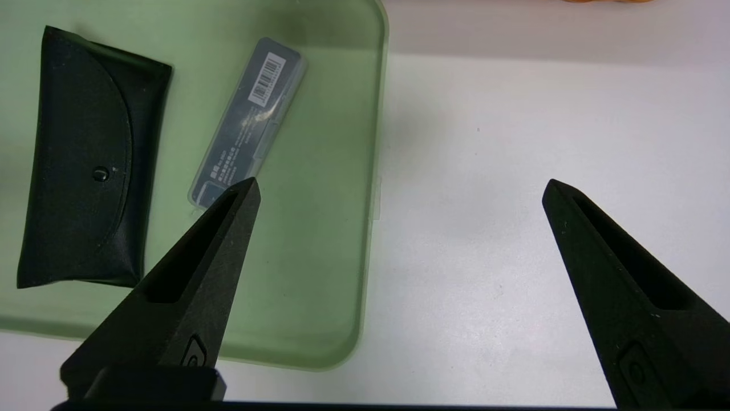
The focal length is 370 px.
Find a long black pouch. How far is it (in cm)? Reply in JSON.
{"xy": [102, 83], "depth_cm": 23.8}
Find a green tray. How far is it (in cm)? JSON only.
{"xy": [295, 320], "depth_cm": 27.3}
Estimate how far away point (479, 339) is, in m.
0.26
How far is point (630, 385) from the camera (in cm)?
7.5
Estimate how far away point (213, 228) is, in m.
0.09
